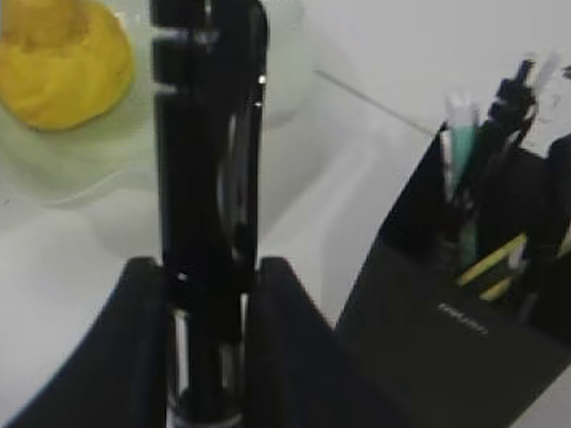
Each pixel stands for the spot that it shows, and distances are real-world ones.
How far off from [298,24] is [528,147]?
15.8 cm

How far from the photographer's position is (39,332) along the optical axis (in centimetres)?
35.0

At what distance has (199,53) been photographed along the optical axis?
3.86 inches

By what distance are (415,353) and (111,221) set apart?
0.163 m

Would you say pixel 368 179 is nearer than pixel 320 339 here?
No

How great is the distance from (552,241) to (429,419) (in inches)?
3.54

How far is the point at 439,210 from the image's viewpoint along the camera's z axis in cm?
33.0

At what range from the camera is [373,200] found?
42.4cm

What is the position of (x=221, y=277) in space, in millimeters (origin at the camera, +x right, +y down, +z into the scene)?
(-9, 9, 110)

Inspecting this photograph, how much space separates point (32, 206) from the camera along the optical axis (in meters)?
0.387

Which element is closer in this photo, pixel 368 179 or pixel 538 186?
pixel 538 186

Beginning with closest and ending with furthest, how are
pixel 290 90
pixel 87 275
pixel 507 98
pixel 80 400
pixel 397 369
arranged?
pixel 80 400 < pixel 507 98 < pixel 397 369 < pixel 87 275 < pixel 290 90

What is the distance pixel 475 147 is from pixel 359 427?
0.245 meters

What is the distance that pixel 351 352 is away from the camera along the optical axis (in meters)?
0.337

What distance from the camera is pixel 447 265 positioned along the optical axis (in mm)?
324

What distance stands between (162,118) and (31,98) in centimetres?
30.1

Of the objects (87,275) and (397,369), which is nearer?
(397,369)

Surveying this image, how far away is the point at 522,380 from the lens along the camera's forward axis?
292 mm

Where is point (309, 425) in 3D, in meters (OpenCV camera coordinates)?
(0.002, 0.020, 0.078)

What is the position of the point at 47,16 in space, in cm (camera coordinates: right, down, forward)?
(-11.3, -9.3, 35.7)

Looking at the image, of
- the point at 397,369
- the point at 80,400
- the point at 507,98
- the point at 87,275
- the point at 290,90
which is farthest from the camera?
the point at 290,90

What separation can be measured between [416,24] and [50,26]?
0.254 meters

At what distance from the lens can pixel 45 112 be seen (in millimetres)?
384
